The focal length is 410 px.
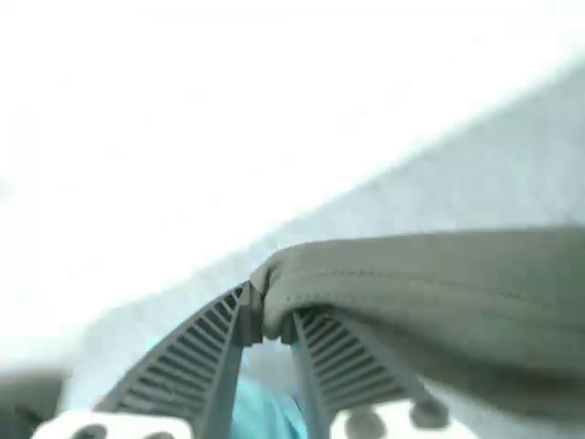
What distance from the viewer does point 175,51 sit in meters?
0.425

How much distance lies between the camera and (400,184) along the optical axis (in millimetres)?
536

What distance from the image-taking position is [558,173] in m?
0.435

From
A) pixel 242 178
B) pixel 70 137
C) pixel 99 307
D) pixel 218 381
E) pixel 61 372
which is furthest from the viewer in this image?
pixel 61 372

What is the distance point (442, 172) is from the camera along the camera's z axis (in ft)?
1.683

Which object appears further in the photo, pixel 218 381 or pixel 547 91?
pixel 547 91

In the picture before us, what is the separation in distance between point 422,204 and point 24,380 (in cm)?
73.5

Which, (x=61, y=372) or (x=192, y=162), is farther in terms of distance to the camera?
(x=61, y=372)

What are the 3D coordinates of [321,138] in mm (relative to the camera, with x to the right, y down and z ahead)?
(38, -103, 521)

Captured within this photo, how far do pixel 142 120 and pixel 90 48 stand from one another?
0.086m

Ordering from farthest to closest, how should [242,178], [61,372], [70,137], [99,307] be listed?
1. [61,372]
2. [99,307]
3. [242,178]
4. [70,137]

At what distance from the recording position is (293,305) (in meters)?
0.116

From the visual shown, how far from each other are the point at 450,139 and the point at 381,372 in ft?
1.675

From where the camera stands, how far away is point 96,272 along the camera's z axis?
1.961ft

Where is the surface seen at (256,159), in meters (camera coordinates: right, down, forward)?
(-0.044, -0.077, 0.523)

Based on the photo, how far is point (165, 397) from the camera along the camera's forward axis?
0.267 feet

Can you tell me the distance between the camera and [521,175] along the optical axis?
45.5cm

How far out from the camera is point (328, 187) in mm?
574

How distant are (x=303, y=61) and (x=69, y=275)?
0.441m

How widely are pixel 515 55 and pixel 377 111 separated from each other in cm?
17.6

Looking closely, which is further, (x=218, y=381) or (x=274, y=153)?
(x=274, y=153)

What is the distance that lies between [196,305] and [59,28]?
36.4 cm

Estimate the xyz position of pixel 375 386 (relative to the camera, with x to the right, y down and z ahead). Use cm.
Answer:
(1.7, 3.4, 8.4)
